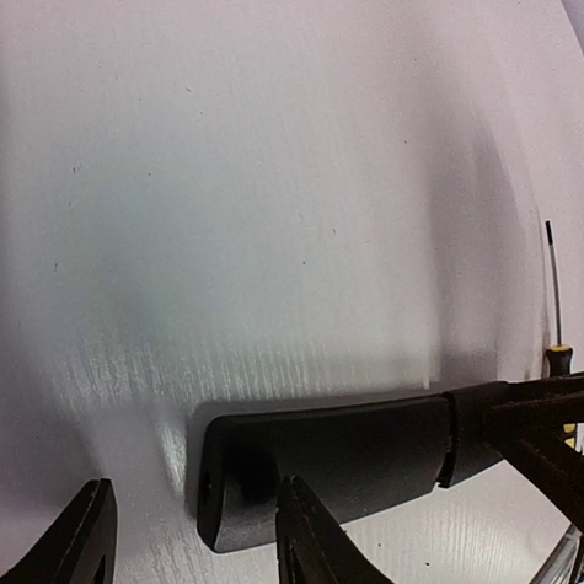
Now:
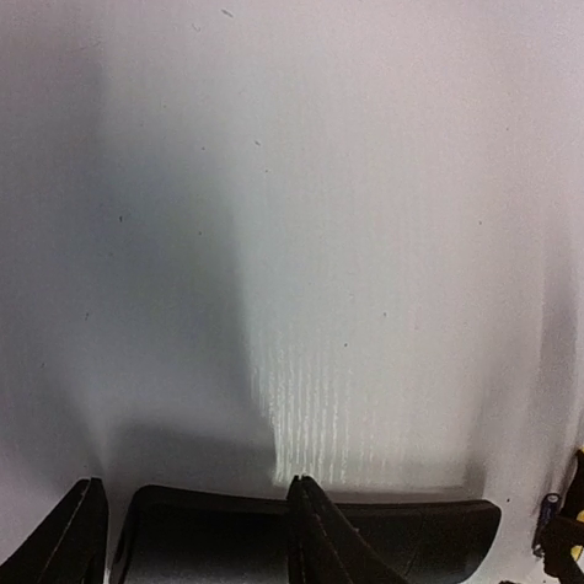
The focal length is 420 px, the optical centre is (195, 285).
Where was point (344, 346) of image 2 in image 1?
[303, 263]
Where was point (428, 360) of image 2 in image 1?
[384, 271]
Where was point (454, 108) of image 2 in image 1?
[362, 44]
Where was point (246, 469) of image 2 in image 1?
[237, 398]
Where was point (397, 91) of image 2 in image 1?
[308, 34]
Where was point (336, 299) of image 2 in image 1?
[286, 221]
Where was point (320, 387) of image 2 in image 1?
[289, 306]
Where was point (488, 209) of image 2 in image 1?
[411, 129]
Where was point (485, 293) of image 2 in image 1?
[423, 204]
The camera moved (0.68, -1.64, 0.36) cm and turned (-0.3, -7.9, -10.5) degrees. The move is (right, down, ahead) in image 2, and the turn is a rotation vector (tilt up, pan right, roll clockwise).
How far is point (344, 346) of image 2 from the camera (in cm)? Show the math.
In image 1: (303, 263)
Lens distortion: too large to triangulate
Depth by eye: about 11.1 cm
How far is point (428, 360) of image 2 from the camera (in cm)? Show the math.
In image 1: (384, 271)
Lens distortion: too large to triangulate
Depth by eye: about 11.9 cm
